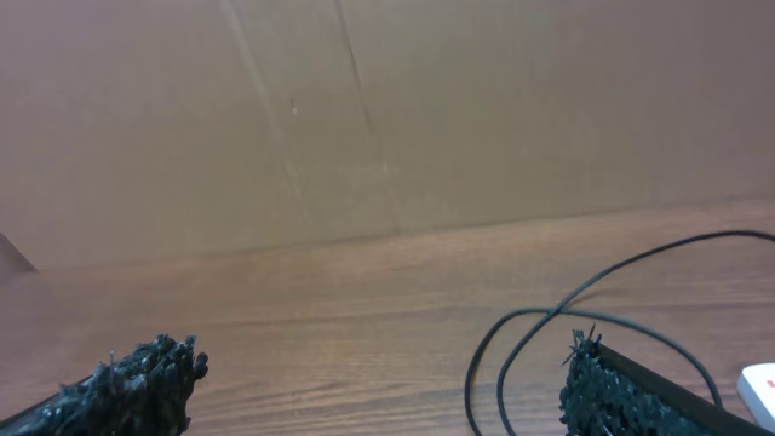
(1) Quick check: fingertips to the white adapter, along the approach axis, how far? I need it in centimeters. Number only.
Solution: 15.0
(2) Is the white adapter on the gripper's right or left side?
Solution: right
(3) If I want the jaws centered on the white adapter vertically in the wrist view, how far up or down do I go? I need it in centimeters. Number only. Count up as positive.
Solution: -18.0
